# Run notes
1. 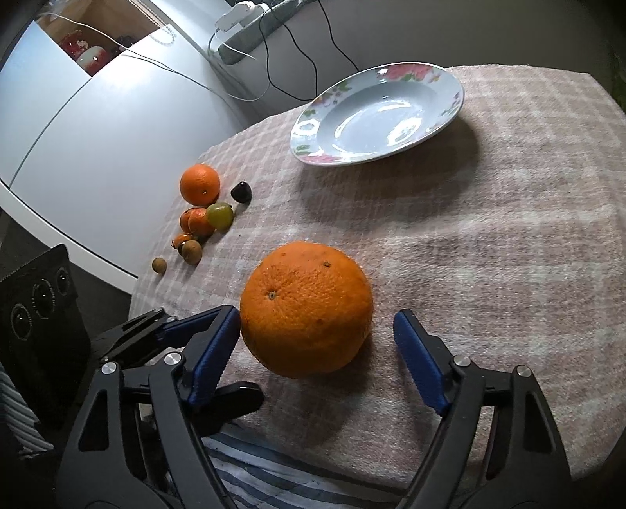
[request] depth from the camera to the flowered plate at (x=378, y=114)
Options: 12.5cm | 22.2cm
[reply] 22.2cm
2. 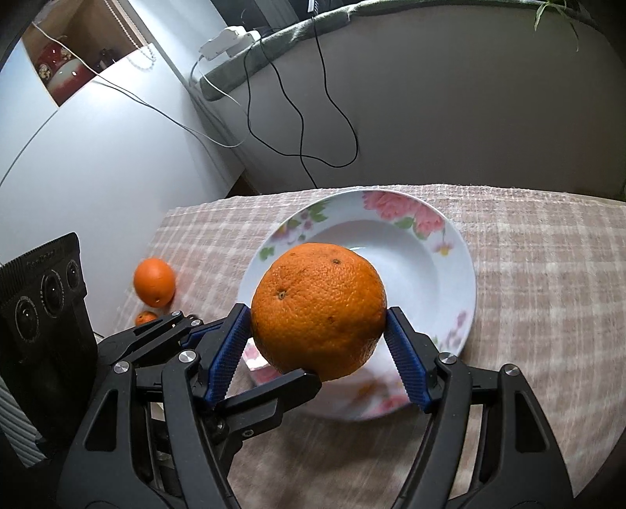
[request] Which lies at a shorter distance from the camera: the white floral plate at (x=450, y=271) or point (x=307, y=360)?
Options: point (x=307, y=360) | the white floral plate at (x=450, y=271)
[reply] point (x=307, y=360)
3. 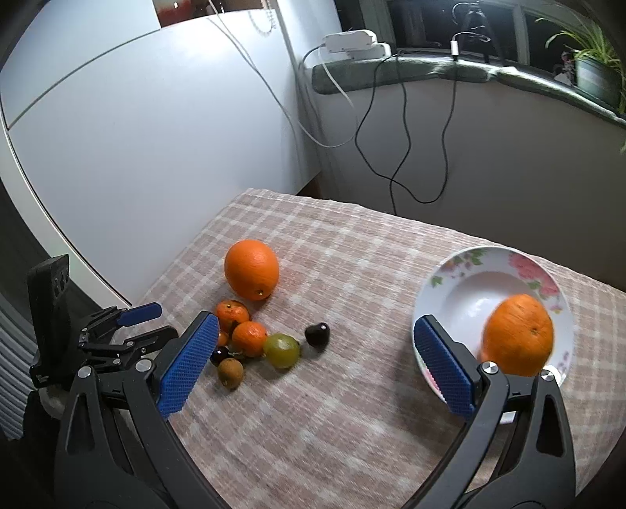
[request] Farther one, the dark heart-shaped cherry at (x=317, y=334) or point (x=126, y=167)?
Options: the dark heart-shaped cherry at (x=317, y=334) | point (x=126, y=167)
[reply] point (x=126, y=167)
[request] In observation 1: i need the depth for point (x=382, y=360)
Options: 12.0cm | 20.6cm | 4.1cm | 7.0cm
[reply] 12.0cm
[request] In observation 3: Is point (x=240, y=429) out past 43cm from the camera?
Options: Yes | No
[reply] No
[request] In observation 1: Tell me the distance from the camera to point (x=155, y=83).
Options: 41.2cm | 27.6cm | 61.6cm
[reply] 41.2cm
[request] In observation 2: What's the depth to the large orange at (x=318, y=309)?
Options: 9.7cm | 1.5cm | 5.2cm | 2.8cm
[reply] 9.7cm
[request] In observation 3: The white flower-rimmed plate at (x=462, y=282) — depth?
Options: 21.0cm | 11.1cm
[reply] 21.0cm
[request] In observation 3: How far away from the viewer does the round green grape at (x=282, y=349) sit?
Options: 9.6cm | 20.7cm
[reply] 20.7cm
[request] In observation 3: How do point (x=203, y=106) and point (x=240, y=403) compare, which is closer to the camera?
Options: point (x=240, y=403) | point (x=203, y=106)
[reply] point (x=240, y=403)
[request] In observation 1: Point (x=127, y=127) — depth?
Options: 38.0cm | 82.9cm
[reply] 38.0cm
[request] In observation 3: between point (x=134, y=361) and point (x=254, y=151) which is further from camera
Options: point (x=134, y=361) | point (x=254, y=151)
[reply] point (x=254, y=151)
